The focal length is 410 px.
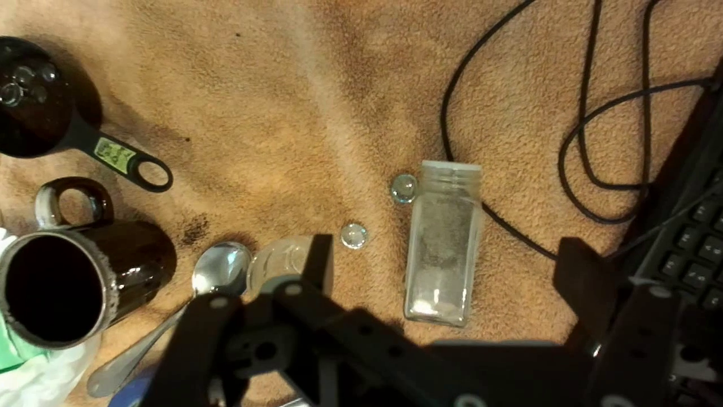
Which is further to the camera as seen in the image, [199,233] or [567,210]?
[199,233]

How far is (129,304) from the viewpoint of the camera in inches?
10.70

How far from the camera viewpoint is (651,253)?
0.874 ft

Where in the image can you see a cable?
(519, 238)

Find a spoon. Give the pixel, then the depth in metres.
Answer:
(223, 269), 0.309 metres

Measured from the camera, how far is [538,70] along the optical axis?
0.280 meters

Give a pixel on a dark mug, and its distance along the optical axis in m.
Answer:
(56, 282), 0.271 m

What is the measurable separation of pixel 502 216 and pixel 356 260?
0.110 m

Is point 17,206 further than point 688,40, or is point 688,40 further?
point 17,206

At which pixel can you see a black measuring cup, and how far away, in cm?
(34, 107), 32.2 cm

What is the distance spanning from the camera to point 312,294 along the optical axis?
112 millimetres

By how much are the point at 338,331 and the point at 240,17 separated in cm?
28.2

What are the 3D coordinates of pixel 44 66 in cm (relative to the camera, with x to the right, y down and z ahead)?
(-24.4, -10.6, 31.7)

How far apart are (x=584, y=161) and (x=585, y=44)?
0.078 meters

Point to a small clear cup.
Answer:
(277,259)

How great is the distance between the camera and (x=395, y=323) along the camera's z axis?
0.316 meters

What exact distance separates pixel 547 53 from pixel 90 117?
32.9 centimetres

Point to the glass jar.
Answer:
(441, 254)

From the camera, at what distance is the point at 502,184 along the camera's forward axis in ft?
0.957

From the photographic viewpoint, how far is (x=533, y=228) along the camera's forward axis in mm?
291

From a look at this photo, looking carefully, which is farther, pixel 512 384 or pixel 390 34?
pixel 390 34

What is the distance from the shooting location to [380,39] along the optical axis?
291 mm

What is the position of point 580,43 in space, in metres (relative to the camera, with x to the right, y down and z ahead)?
(0.144, -0.108, 0.276)
